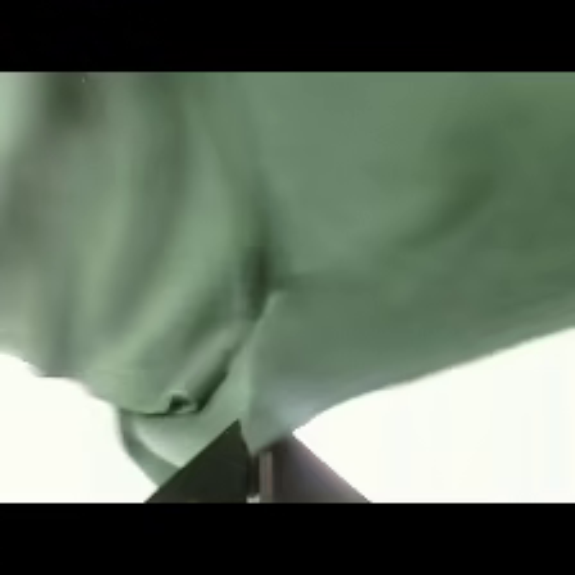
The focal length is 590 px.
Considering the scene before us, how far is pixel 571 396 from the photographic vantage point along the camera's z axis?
0.626 feet

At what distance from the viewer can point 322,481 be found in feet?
0.468
